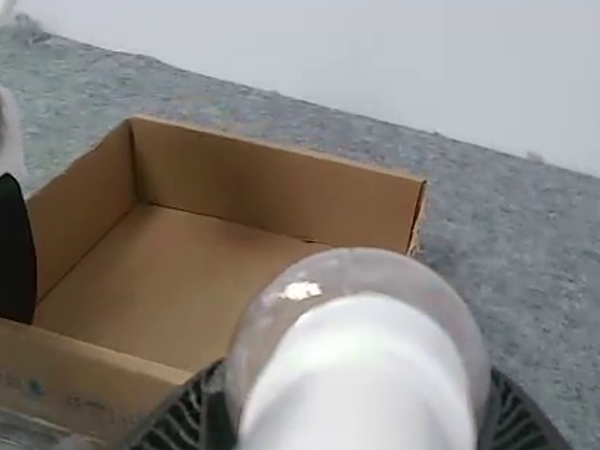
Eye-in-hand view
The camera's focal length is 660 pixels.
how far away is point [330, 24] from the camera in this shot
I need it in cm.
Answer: 47.8 cm.
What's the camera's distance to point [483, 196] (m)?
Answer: 0.401 m.
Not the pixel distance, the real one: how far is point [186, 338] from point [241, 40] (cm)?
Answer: 28.1 cm.
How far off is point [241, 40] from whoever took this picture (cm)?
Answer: 51.5 cm.
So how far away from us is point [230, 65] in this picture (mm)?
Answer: 531 mm.
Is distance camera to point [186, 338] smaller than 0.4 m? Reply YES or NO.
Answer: YES.
